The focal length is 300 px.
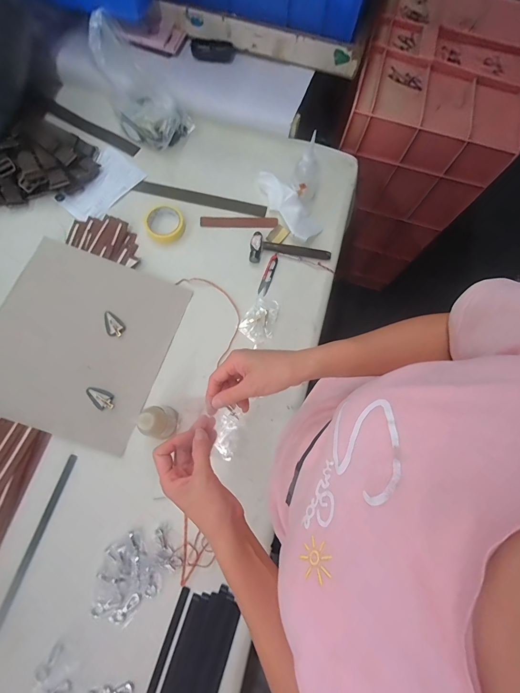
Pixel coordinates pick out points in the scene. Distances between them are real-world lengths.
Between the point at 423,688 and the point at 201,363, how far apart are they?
1.955ft

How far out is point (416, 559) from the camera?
188 mm

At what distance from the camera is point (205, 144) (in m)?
0.833

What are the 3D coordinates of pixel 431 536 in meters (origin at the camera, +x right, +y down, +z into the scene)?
(0.105, 0.117, 0.187)

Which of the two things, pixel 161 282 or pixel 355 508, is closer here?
pixel 355 508

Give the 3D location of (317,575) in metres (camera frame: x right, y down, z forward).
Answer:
(0.044, 0.176, 0.233)

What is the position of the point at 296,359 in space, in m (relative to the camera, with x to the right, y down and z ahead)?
(0.045, 0.016, 0.373)

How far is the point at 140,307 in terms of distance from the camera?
711 millimetres

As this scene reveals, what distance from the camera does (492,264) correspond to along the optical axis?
6.178 ft

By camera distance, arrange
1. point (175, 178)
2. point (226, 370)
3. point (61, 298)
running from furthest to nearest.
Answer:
point (175, 178)
point (61, 298)
point (226, 370)

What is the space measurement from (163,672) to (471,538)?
0.640 m

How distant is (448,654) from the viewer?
0.160 metres

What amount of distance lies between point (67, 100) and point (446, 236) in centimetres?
198.9

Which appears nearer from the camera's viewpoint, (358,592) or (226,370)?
(358,592)

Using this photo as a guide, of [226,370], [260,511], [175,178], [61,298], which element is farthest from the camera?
[175,178]

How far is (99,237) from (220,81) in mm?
567

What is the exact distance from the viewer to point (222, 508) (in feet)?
1.107

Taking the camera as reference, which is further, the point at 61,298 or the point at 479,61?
the point at 479,61

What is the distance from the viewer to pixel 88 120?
2.782 ft

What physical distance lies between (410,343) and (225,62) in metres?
0.962

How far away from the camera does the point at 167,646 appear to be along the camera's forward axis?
1.766 ft

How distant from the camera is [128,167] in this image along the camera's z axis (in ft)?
2.661

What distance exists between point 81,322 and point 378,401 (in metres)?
0.664
